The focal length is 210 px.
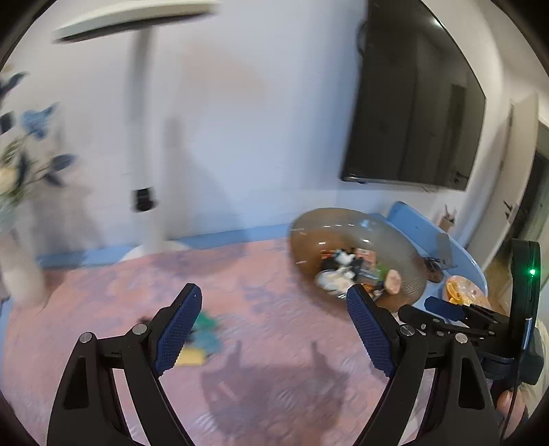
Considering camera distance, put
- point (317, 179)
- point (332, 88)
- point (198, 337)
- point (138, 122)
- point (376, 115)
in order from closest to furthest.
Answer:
point (198, 337) < point (138, 122) < point (376, 115) < point (332, 88) < point (317, 179)

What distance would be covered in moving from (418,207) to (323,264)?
736mm

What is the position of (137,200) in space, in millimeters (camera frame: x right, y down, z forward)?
(-205, -44, 272)

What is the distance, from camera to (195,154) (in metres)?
0.347

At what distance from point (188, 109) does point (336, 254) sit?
1.224 ft

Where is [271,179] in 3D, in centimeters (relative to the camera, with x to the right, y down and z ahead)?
(-0.1, -10.6, 44.2)

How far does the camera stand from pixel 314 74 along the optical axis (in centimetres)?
33.1

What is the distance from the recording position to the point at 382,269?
36.9cm

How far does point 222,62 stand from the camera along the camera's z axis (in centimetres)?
26.6

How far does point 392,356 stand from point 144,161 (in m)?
0.406

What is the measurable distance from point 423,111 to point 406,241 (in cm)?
33.1

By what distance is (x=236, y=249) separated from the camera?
15.44 inches

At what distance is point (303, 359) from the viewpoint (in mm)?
240

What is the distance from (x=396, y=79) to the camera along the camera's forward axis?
29.2 cm

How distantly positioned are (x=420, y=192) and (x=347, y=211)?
573 mm

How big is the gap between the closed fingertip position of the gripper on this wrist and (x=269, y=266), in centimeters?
24.9

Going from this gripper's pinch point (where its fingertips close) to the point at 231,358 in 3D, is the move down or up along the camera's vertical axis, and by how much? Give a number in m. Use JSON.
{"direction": "down", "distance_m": 0.130}

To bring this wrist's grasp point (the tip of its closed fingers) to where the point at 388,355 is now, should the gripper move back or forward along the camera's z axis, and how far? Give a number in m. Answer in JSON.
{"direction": "back", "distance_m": 0.070}

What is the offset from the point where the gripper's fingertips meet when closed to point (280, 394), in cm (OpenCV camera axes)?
(1.0, 16.4, 6.6)

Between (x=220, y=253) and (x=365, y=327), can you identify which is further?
(x=220, y=253)

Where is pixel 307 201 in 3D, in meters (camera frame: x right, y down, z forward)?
(0.087, -0.068, 0.515)

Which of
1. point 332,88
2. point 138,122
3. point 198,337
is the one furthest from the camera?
point 332,88

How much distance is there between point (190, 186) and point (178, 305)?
0.335 meters

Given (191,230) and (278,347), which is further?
(191,230)

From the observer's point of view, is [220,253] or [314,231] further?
[314,231]

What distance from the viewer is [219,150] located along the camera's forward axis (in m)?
0.362

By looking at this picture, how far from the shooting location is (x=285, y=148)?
41.1 cm
